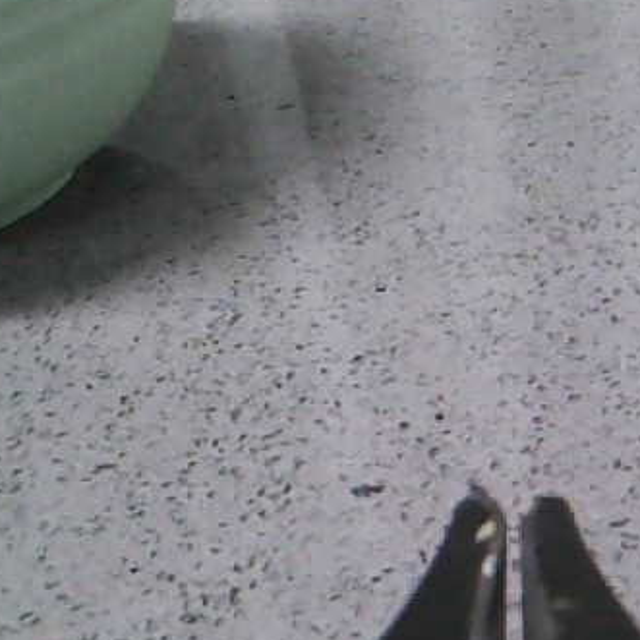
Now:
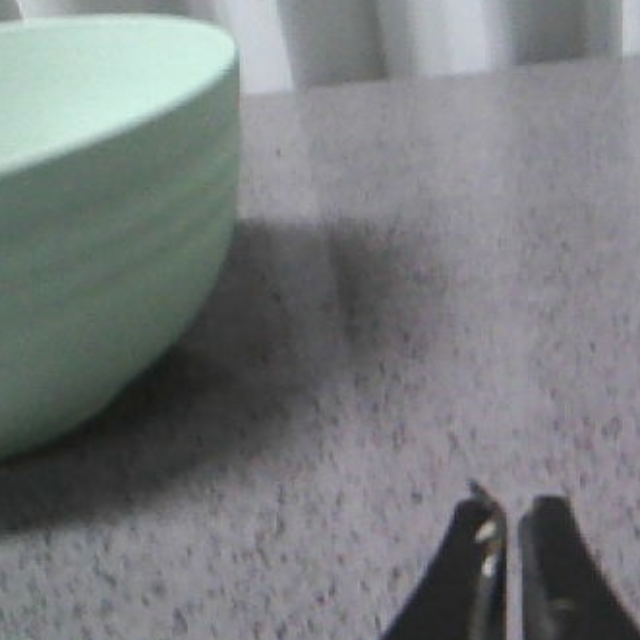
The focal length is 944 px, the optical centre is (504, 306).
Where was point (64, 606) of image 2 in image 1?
[3, 391]
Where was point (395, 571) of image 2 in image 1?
[356, 356]
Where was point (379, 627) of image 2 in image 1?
[340, 410]
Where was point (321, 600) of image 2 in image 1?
[280, 386]
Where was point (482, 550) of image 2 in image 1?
on the gripper
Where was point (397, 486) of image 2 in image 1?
[360, 279]
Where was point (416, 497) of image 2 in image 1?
[381, 290]
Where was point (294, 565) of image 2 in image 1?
[250, 352]
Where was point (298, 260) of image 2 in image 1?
[254, 60]
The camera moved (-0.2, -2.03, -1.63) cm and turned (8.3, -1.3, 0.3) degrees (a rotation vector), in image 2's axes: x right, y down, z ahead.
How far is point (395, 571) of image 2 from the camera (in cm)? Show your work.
In image 1: (356, 356)
Lens distortion: small
Without the rotation = (356, 356) rotated by (-8.3, 1.3, -0.3) degrees = (376, 496)
Shift in y = 496 − 571 = -75 px
Pixels from centre = 496 − 306 = 190 px
Depth = (focal length × move down − pixels from centre × move ahead) ÷ shift = (944 × (-2.03) − 190 × (-1.63)) ÷ (-75) = (-1916.32 − (-309.7)) ÷ (-75) = -1606.62 ÷ (-75) = 21.4 cm
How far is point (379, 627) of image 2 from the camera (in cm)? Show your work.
In image 1: (340, 410)
Lens distortion: small
Without the rotation = (340, 410) rotated by (-8.3, 1.3, -0.3) degrees = (359, 552)
Shift in y = 552 − 627 = -75 px
Pixels from centre = 552 − 306 = 246 px
Depth = (focal length × move down − pixels from centre × move ahead) ÷ shift = (944 × (-2.03) − 246 × (-1.63)) ÷ (-75) = (-1916.32 − (-400.98)) ÷ (-75) = -1515.34 ÷ (-75) = 20.2 cm
